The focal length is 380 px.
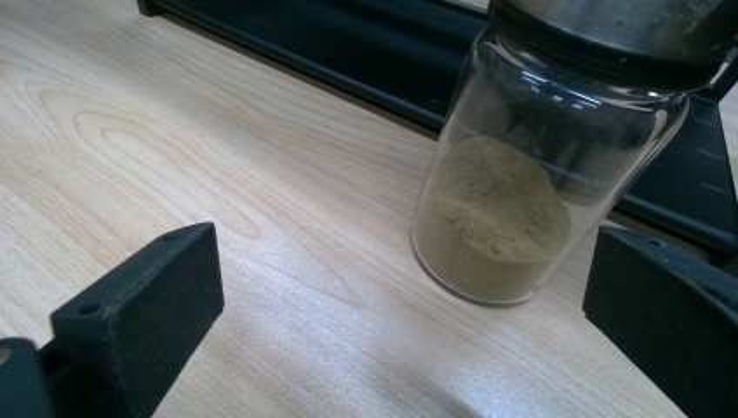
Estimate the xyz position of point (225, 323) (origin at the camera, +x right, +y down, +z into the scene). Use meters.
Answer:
(-0.048, 0.039, 0.127)

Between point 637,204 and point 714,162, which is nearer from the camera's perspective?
point 637,204

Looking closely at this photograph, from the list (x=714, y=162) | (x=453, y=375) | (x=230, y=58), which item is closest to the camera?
(x=453, y=375)

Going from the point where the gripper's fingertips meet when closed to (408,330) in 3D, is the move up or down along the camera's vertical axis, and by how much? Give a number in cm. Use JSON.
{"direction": "down", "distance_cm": 3.7}

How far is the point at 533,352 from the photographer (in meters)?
0.135

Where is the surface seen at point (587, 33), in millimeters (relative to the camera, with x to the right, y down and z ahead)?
(46, -37, 79)

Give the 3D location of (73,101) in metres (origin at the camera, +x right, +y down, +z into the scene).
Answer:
(-0.160, -0.058, 0.204)

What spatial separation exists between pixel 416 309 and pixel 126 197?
130 mm

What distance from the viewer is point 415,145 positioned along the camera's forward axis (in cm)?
21.6

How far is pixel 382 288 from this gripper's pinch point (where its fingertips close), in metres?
0.041

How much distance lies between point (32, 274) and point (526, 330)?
0.178 metres

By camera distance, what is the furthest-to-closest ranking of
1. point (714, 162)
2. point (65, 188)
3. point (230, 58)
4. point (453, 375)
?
point (230, 58), point (714, 162), point (65, 188), point (453, 375)

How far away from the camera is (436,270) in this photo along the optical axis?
0.147 m

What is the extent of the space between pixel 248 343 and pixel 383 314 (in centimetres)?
4.8

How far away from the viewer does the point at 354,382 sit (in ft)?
0.392

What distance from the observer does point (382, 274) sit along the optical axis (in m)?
0.150

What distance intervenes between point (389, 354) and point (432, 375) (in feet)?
0.051

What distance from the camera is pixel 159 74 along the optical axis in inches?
9.30

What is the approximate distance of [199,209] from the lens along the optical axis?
0.530ft

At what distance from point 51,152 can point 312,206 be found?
12.5cm

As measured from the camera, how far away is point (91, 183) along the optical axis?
0.164m

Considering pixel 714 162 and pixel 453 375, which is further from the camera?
pixel 714 162

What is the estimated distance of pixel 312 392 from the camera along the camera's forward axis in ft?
0.379

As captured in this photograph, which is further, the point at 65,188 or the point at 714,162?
the point at 714,162

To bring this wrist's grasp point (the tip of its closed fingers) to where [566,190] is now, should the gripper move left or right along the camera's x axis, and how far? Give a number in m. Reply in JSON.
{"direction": "right", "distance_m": 0.045}

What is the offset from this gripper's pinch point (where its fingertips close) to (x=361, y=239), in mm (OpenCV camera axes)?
(-12, 6, 49)
